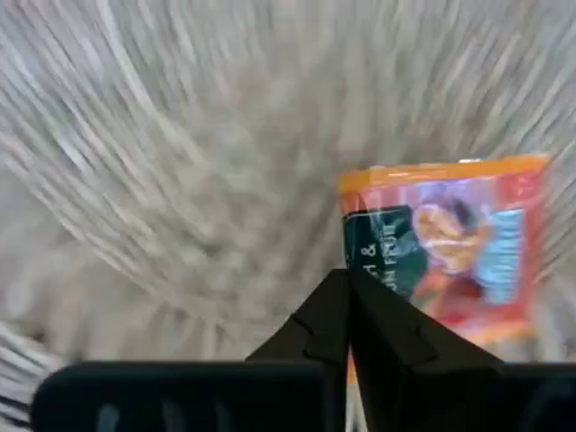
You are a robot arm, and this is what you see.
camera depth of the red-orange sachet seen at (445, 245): 120 mm
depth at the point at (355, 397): 129 mm
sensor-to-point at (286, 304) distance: 125 mm
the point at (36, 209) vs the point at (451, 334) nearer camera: The point at (451, 334)
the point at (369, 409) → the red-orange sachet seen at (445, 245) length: 60 mm
